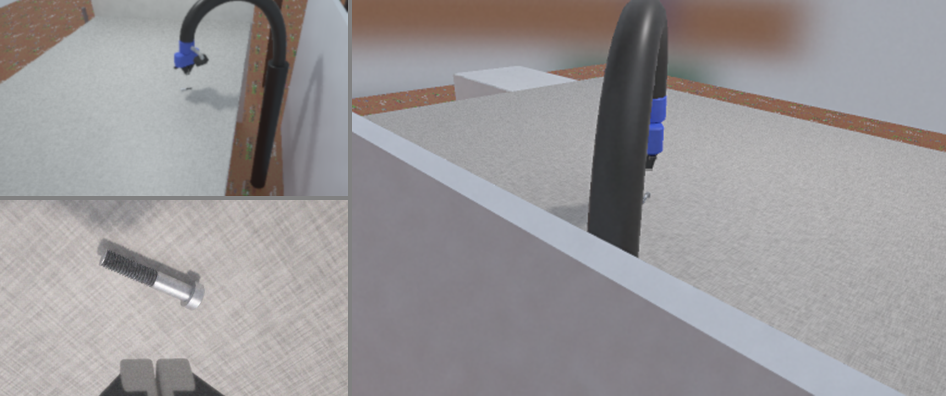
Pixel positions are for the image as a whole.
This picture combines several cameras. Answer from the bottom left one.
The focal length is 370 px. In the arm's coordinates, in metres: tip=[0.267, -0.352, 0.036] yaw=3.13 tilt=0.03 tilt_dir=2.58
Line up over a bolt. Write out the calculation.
Bolt: at (155, 279)
Where the gripper would land: (133, 273)
Offset right in the image: about 0.009 m
Offset up in the image: about 0.002 m
Image right, in the arm's axes = (cos(yaw), sin(yaw)) = (cos(3.13), sin(3.13)) = (-1.000, 0.012)
Image up, in the arm's axes = (-sin(yaw), cos(yaw)) = (-0.012, -1.000)
Move = offset right * image right + offset up * image up = 0.009 * (-1.000, 0.012) + 0.002 * (-0.012, -1.000) = (-0.009, -0.002) m
Goal = tip + move = (0.267, -0.352) + (-0.009, -0.002) = (0.258, -0.354) m
Length of the move = sqrt((-0.009)^2 + (-0.002)^2) = 0.009 m
Lined up to begin with (within 0.02 m)? 0.009 < 0.02, so yes
